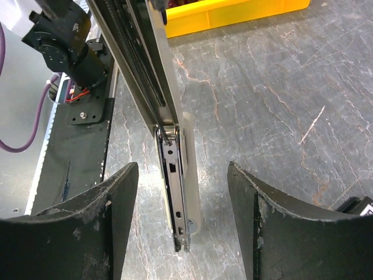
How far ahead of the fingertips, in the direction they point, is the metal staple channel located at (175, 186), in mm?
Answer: 13 mm
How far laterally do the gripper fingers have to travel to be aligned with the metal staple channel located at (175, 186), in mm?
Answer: left by 6 mm
